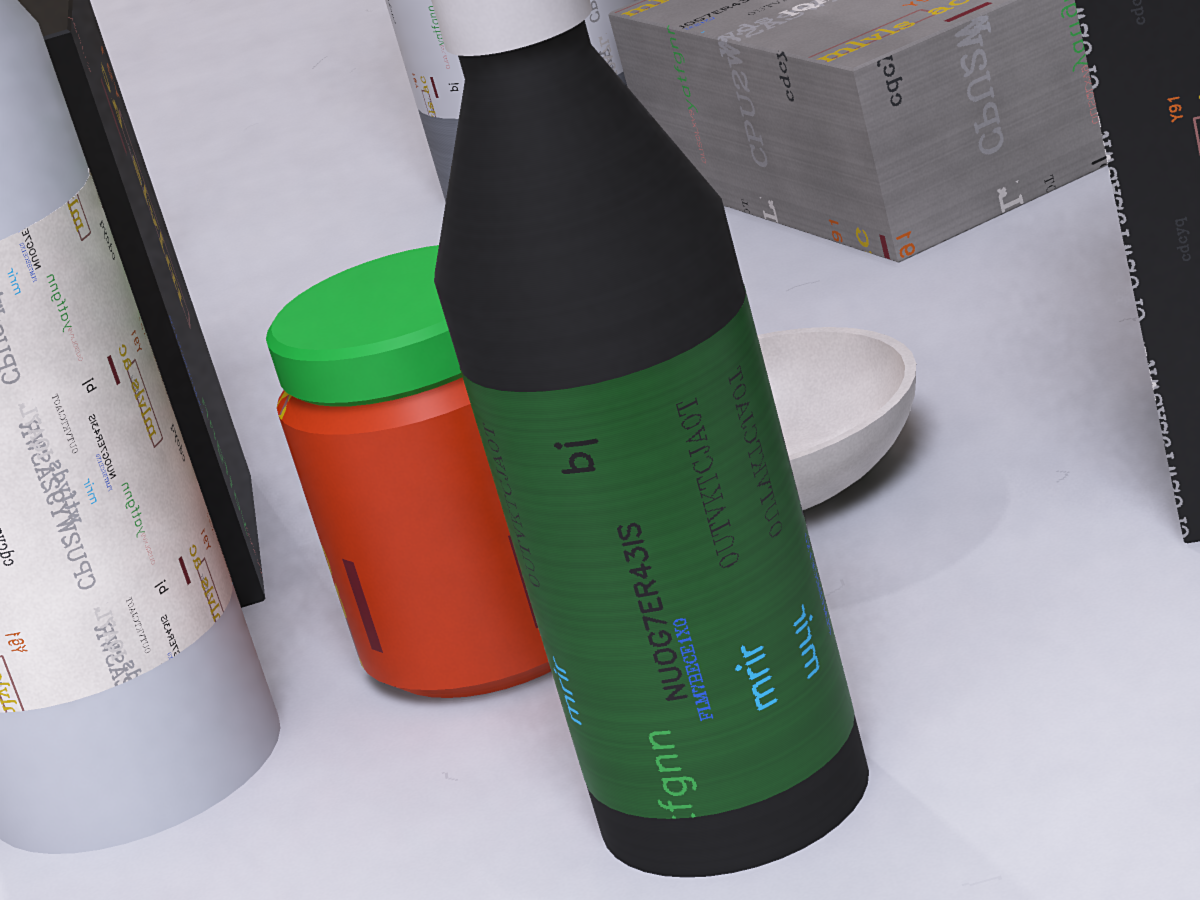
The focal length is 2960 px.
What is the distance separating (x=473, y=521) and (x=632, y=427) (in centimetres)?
12.8

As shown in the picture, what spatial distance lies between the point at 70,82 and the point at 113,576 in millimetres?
142

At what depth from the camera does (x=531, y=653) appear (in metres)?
0.720

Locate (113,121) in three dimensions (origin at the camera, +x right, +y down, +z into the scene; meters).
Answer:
(-0.130, -0.088, 0.792)

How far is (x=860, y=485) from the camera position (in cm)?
78.1

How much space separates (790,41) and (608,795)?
1.218ft

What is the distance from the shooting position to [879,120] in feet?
2.961

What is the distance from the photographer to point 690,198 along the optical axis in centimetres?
58.5

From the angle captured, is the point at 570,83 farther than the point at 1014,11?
No

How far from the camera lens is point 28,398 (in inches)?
26.17

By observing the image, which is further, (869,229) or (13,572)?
(869,229)

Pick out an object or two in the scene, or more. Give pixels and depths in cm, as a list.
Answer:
- bottle [638, 456]: 58.7 cm

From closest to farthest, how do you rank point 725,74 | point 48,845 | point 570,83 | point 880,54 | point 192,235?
point 570,83
point 48,845
point 880,54
point 725,74
point 192,235

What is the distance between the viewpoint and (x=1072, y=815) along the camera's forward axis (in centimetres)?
61.2

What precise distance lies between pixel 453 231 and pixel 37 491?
14.0 centimetres

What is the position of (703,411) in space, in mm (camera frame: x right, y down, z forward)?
(21, -8, 588)

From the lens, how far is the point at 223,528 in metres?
0.802

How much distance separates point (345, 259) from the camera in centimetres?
106.3
